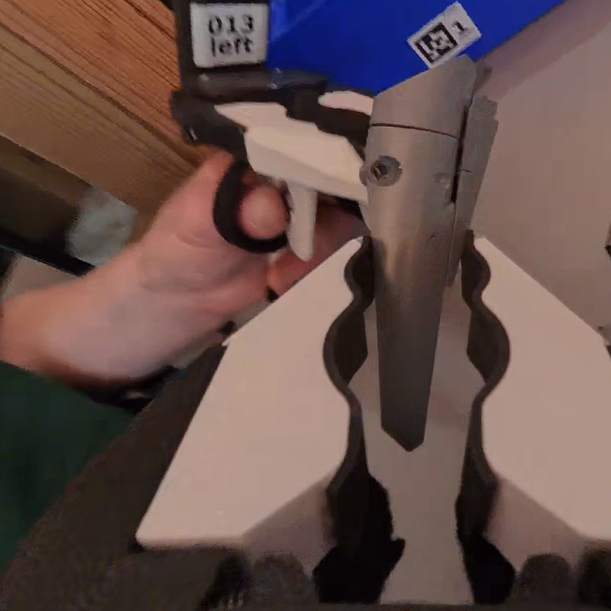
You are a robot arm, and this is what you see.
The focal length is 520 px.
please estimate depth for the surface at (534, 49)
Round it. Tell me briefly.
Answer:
Roughly 0.30 m from the viewpoint.
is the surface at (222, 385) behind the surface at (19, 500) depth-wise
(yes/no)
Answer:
no
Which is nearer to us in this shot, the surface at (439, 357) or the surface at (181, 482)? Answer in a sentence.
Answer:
The nearer one is the surface at (181, 482).
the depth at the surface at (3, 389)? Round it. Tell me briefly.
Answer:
About 0.37 m from the camera.
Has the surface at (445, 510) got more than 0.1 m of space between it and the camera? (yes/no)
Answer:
yes
